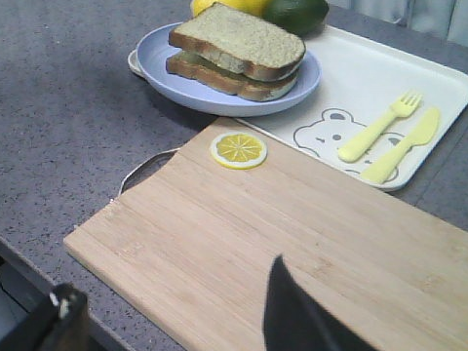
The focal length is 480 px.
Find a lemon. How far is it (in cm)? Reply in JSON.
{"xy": [237, 150], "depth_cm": 49.5}
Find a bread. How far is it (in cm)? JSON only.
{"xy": [235, 39], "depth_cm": 55.8}
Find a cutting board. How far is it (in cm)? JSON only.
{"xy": [187, 244], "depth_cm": 41.5}
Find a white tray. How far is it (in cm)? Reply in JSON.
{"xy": [367, 73], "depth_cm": 62.5}
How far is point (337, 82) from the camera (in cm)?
61.1
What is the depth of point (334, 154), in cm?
51.4
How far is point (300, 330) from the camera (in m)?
0.088
